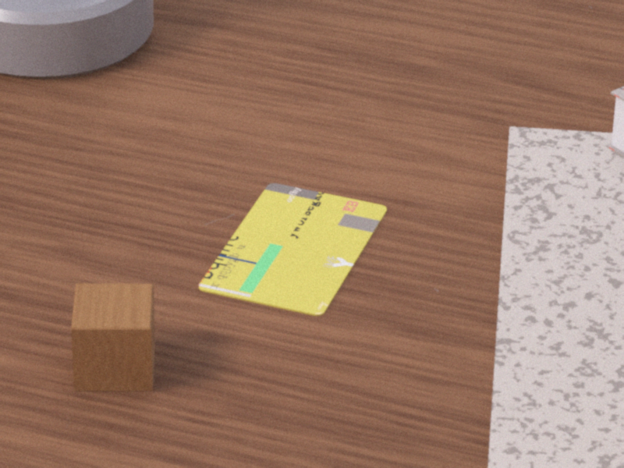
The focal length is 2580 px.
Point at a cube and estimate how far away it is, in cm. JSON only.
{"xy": [113, 337], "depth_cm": 97.4}
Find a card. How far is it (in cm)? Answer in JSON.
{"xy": [293, 249], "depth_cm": 107.1}
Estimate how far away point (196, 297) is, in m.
1.04
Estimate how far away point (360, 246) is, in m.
1.07
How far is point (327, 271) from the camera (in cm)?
105.8
